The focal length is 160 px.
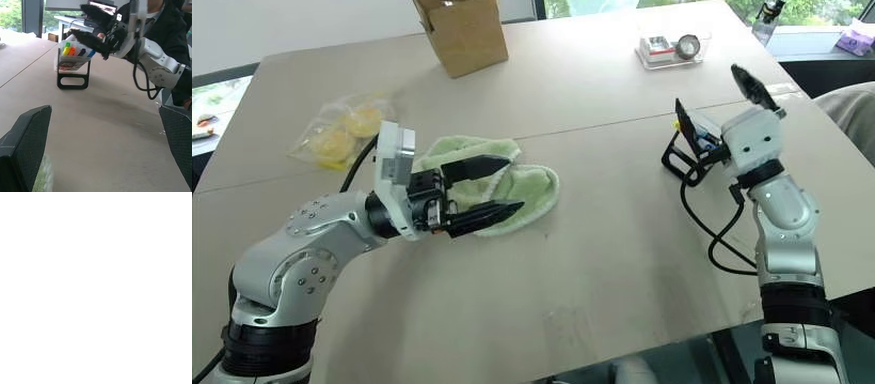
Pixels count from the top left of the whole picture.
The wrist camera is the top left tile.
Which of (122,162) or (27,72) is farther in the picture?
(27,72)

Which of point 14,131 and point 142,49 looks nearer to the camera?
point 14,131

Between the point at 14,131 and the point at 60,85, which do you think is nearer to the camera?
the point at 14,131

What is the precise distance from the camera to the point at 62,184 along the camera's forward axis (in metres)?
0.186

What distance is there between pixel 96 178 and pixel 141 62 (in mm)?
226

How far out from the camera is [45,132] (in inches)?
3.54

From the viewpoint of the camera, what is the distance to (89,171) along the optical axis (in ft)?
0.689

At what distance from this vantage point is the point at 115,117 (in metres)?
0.318

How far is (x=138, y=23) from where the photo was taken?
0.823ft

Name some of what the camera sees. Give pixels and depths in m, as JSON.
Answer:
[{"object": "holder", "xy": [74, 64], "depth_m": 0.359}]

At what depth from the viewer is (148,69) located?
320 millimetres

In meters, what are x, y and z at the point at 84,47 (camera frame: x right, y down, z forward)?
(-0.024, -0.098, 0.318)

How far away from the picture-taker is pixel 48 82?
371 mm

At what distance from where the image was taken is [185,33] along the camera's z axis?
737 millimetres

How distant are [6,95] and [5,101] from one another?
0.064 feet

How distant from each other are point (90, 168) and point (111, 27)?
0.790ft

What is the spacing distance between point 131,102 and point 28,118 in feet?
1.071

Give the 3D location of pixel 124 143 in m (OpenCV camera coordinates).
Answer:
(0.047, 0.079, 0.265)
